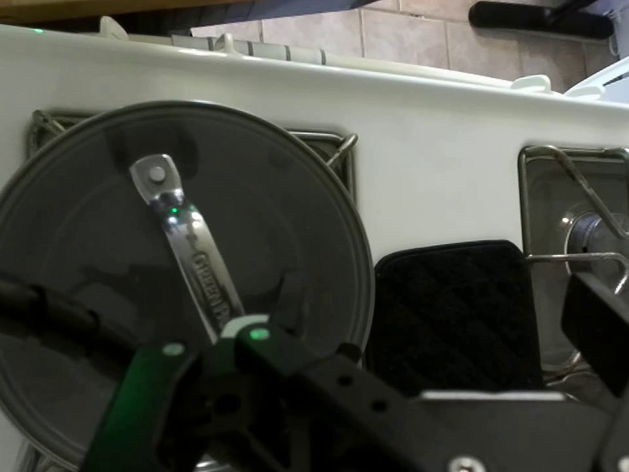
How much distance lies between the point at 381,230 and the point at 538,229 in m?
0.175

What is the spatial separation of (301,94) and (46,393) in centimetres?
26.0

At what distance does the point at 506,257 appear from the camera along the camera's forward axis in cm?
41.6

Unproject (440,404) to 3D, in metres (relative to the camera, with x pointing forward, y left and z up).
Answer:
(0.093, -0.025, -0.033)

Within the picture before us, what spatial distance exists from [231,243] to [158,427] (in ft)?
0.477

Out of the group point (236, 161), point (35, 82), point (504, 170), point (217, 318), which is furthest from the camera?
point (504, 170)

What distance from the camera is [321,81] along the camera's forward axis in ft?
1.232

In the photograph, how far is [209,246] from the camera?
18.6cm

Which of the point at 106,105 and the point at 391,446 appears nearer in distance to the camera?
the point at 391,446

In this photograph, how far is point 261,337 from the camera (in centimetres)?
11.4

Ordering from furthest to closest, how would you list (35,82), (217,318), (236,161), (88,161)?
(35,82) → (236,161) → (88,161) → (217,318)

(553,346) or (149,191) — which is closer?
(149,191)

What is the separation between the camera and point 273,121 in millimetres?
361

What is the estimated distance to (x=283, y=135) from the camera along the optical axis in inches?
9.10

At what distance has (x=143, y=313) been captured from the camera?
0.217 m

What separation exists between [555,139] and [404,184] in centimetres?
17.8

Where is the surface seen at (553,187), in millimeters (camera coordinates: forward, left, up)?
(462, -236, 48)

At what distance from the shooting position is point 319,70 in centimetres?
37.6

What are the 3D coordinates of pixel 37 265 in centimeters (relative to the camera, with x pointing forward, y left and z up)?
(20.3, 11.2, -1.2)

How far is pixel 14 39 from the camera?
1.013 ft

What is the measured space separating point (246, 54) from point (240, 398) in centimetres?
31.2

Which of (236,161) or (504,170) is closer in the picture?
(236,161)

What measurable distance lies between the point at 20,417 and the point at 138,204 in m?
0.095
